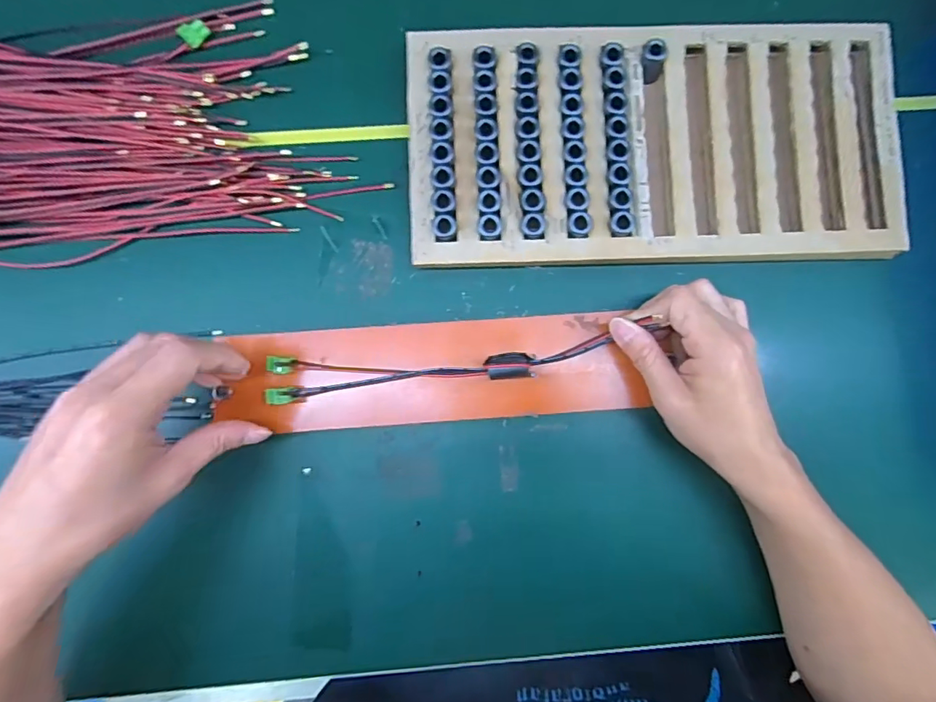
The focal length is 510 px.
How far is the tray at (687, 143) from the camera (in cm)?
38.0
